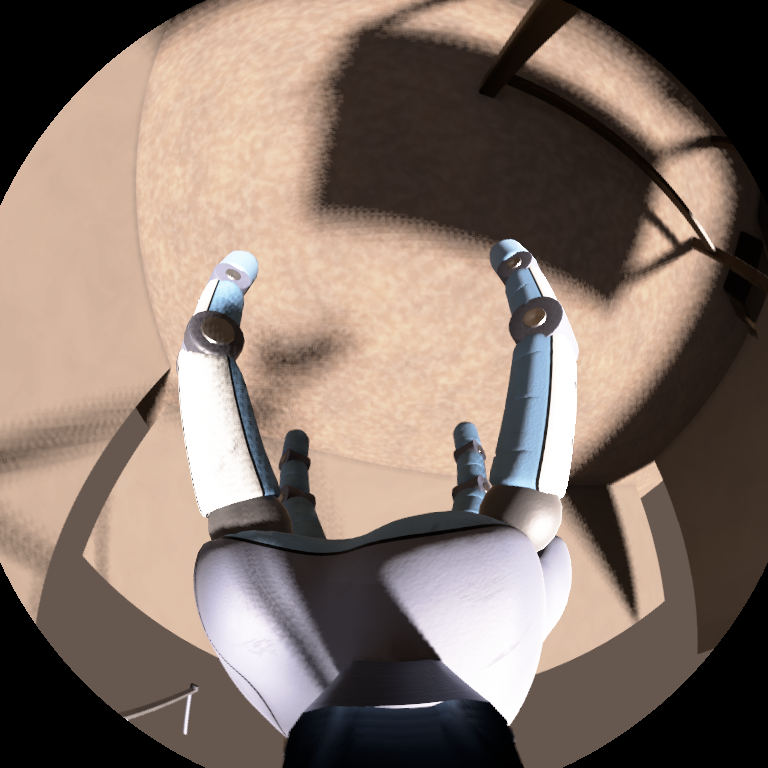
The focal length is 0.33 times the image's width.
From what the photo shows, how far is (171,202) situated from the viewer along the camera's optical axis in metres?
0.698

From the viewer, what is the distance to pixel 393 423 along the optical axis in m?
1.484

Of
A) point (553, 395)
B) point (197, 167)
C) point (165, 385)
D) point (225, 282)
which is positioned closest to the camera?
point (553, 395)

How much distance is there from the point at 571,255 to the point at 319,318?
1.121 metres

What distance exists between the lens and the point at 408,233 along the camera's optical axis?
814 millimetres

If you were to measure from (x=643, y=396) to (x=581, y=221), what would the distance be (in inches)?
52.14

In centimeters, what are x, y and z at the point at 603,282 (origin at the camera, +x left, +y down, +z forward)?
(-96.8, -44.8, 76.7)

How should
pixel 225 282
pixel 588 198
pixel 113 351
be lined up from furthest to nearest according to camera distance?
pixel 113 351 → pixel 588 198 → pixel 225 282

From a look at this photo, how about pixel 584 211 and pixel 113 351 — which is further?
pixel 113 351

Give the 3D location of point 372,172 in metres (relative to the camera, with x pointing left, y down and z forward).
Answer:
(0.040, -0.735, 0.673)

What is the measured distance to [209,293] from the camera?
6.5cm

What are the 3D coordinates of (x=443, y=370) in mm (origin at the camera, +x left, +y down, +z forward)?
(-284, -65, 1197)

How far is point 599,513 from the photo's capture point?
5.295ft

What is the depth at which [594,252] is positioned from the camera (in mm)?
700

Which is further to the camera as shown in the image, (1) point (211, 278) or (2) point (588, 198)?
(2) point (588, 198)

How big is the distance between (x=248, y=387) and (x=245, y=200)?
3.528 feet

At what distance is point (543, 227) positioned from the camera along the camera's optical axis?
2.303 ft

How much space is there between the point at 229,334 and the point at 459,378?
122.7 centimetres

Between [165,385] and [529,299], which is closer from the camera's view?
[529,299]

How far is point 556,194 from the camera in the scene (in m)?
0.602

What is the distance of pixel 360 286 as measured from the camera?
0.974 metres

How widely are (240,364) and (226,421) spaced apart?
1.511m

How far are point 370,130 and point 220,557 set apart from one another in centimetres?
104.1
